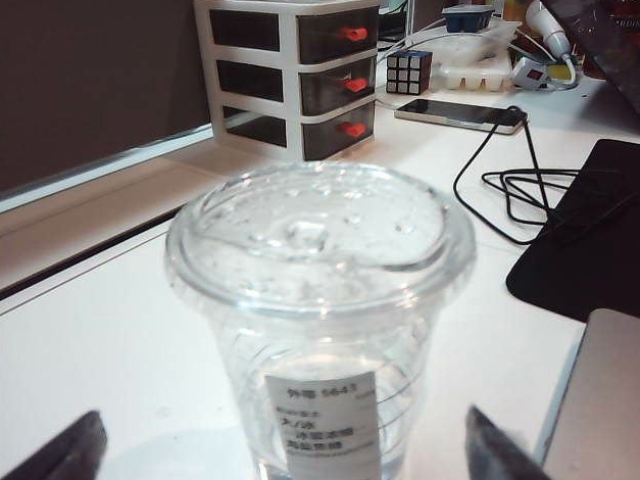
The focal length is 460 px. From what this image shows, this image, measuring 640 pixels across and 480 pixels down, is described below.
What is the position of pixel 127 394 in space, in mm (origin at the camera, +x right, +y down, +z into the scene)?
(-99, 79, 240)

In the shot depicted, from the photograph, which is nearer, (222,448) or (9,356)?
(222,448)

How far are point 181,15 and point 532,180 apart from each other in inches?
15.58

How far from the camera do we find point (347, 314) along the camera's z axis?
11.8 cm

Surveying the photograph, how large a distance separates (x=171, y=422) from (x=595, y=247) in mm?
307

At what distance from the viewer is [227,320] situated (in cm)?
12.0

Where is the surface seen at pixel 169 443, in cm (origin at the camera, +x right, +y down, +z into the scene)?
(-6.9, 9.4, 21.5)

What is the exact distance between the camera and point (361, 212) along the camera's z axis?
0.488 feet

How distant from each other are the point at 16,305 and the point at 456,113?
540 mm

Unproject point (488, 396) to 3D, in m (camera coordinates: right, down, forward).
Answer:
(0.085, 0.079, 0.233)

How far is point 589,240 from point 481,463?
312 millimetres

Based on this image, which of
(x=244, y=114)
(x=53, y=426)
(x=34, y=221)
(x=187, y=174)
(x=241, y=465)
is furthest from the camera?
(x=244, y=114)

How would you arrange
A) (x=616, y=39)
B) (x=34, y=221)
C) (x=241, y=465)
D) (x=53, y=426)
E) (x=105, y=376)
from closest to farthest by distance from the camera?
1. (x=241, y=465)
2. (x=53, y=426)
3. (x=105, y=376)
4. (x=34, y=221)
5. (x=616, y=39)

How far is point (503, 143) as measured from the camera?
54.6 cm

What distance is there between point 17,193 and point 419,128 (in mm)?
457

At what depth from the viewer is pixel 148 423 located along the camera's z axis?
0.23 metres

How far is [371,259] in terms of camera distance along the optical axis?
0.432 ft

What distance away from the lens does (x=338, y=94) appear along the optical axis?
488mm

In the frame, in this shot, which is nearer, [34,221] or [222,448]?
[222,448]

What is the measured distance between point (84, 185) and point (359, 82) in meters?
0.30

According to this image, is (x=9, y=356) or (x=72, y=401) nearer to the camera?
(x=72, y=401)

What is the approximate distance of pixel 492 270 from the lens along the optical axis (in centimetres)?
32.7

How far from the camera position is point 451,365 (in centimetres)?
25.2
